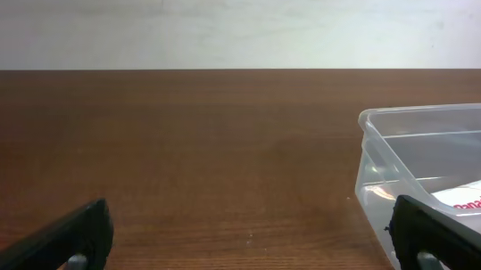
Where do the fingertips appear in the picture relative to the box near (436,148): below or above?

below

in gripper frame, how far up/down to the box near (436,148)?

4.8 inches down

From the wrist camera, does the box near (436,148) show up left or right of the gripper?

right

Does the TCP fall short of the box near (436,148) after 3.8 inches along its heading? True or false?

true

